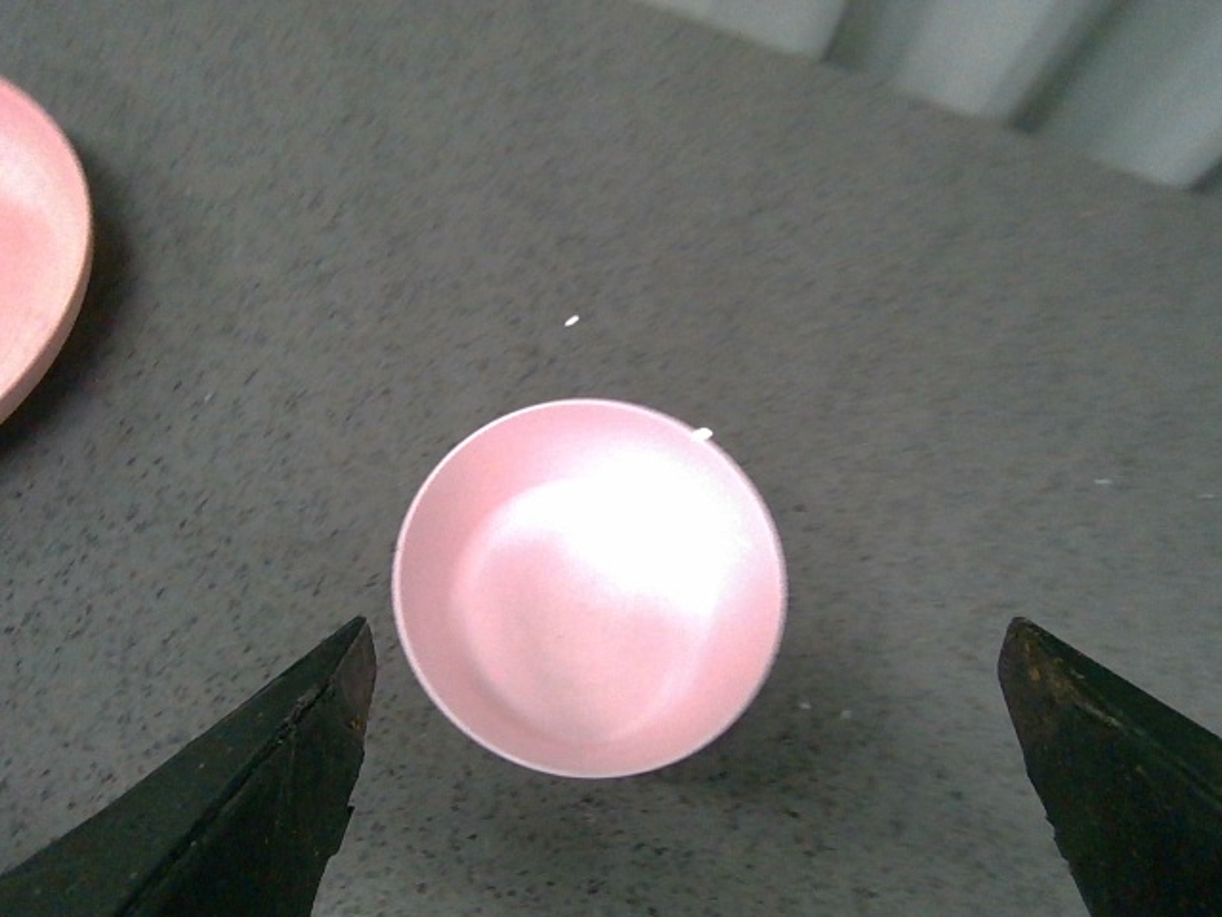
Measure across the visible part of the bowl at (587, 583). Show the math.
True span: about 12.2 cm
Edge pixels: (392, 588), (785, 588)
Span in the image = 785 - 392 = 393 px
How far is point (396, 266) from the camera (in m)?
0.324
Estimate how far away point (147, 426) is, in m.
0.283
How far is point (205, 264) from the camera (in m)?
0.315
